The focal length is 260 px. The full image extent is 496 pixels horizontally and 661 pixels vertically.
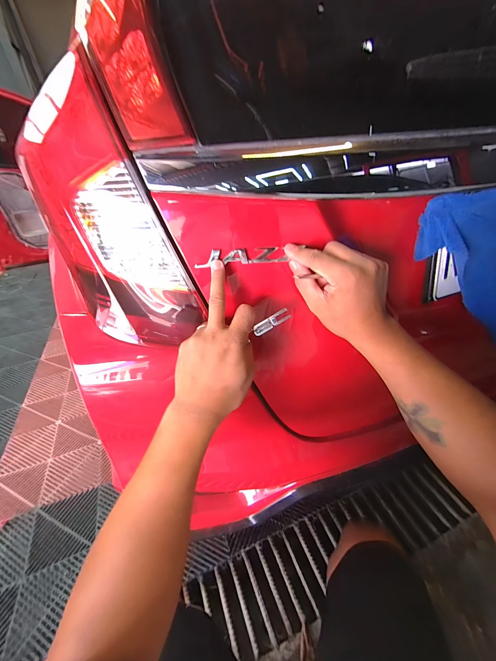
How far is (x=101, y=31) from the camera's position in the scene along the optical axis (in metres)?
0.281

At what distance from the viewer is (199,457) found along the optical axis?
0.886 feet

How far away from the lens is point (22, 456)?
112.1 cm

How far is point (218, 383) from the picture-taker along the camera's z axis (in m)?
0.289

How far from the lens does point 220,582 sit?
78.2 centimetres

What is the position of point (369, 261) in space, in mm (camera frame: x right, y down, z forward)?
(135, -77, 288)

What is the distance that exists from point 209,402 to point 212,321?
0.313 feet

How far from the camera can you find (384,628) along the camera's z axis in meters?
0.434

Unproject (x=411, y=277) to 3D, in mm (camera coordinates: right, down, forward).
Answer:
(279, -89, 438)

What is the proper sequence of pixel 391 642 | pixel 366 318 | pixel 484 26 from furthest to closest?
pixel 391 642
pixel 484 26
pixel 366 318

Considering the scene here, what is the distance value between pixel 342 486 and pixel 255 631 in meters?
0.484

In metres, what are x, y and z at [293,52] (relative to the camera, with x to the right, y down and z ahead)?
(0.051, -0.318, 0.294)

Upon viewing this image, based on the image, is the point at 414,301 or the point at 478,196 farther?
the point at 414,301

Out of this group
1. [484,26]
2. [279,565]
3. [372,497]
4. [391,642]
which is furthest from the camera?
[372,497]

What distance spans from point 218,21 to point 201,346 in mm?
369

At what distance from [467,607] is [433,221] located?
1.050 metres

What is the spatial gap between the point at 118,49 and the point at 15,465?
146.9 centimetres

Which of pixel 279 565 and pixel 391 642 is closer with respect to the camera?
pixel 391 642

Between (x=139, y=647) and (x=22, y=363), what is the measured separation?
207.2 centimetres

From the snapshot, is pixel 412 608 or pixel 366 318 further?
pixel 412 608

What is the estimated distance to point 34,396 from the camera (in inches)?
55.42

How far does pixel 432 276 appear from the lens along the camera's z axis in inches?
16.63

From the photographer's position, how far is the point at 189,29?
0.296 m
